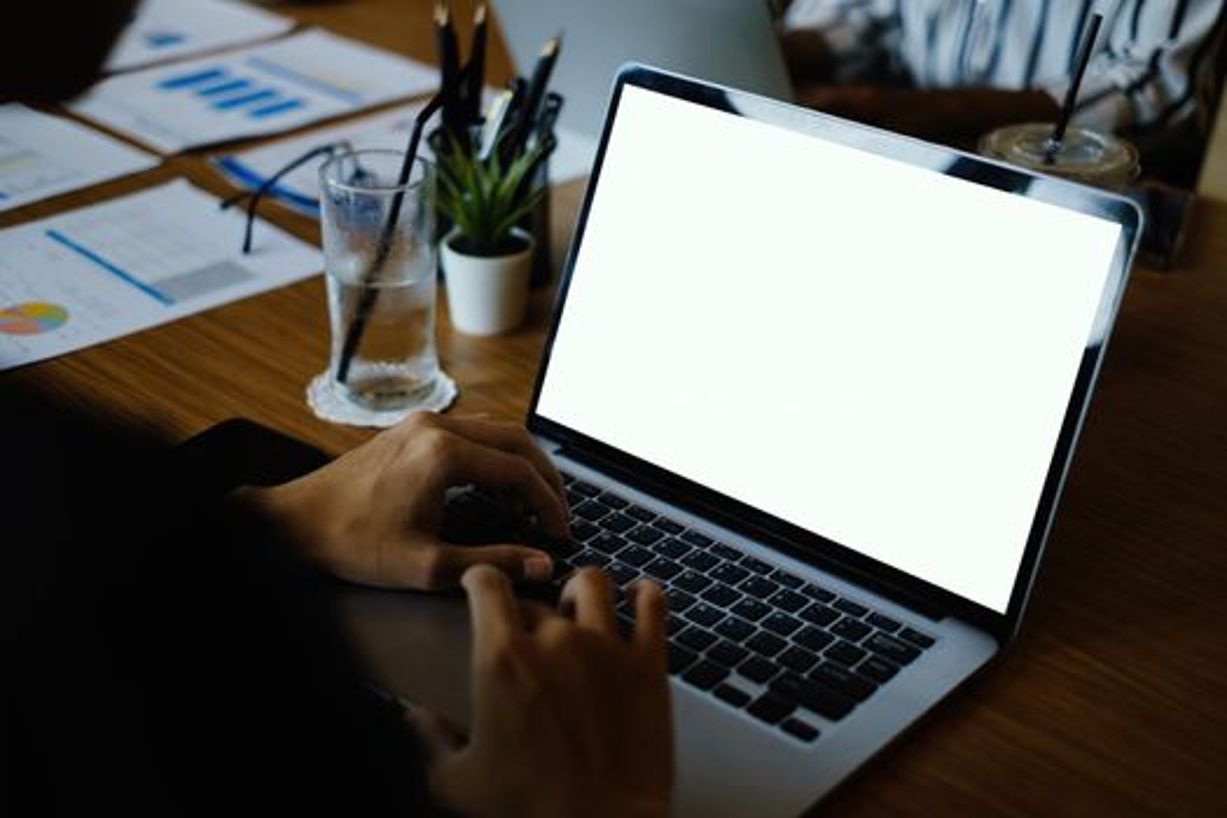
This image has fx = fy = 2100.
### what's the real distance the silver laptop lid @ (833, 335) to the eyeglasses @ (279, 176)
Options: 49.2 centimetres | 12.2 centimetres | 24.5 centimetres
49.2 centimetres

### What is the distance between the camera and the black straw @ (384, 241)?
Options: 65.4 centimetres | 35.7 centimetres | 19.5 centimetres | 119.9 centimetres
119.9 centimetres

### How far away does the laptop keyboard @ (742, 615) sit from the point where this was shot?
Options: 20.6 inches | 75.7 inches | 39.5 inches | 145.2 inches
39.5 inches

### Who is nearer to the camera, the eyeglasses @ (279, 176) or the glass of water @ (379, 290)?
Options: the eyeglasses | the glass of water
the glass of water

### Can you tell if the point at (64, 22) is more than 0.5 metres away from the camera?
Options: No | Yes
Yes

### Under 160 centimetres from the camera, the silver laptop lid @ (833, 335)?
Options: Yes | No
Yes

